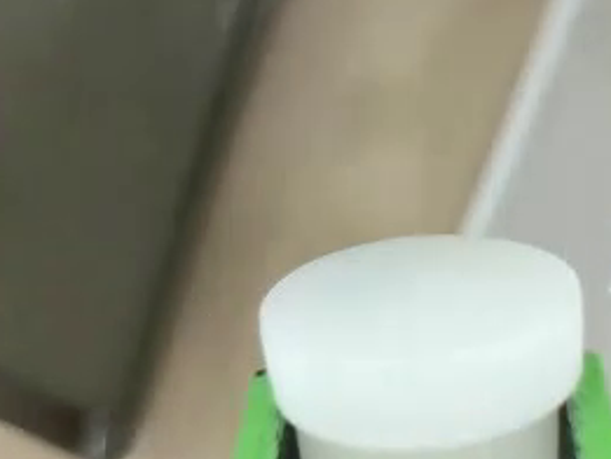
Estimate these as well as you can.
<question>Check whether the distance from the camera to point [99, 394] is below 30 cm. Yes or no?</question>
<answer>No</answer>
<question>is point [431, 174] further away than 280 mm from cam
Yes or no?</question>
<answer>Yes</answer>
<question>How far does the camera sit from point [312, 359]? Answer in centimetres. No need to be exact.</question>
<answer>13</answer>
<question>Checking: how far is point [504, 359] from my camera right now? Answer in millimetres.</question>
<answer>120</answer>
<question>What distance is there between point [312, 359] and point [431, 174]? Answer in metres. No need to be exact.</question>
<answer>0.30</answer>
